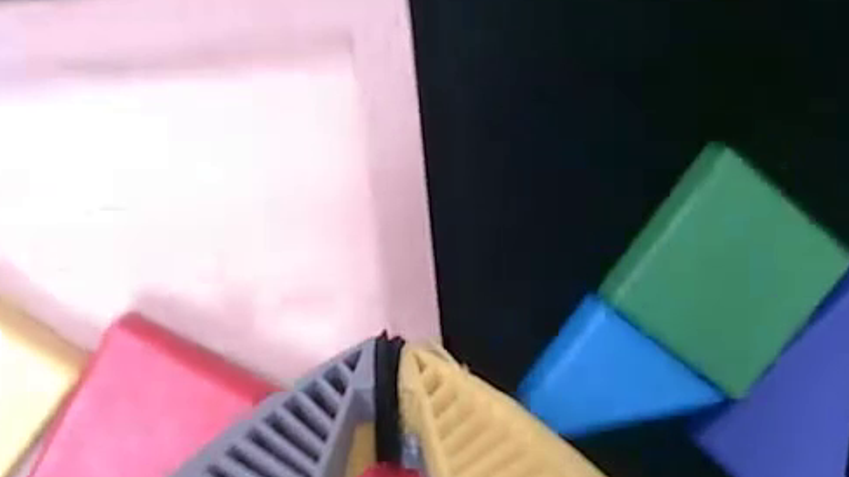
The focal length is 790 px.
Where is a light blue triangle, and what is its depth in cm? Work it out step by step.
Location: (613, 380)
Edges: (588, 434), (658, 343)
Apparent size = sqrt((658 - 588)**2 + (434 - 343)**2) = 115 px
Real size ~ 2.2 cm
Depth = focal length * real size / apparent size = 790 * 2.2 / 115 = 15.1 cm
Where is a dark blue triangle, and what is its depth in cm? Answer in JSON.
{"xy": [794, 418], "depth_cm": 15.7}
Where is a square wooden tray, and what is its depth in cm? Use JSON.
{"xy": [387, 96], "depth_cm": 13.2}
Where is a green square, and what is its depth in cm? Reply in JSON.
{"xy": [724, 268], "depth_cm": 14.6}
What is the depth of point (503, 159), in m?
0.143
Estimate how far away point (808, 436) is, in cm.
15.9
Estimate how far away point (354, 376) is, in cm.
11.5
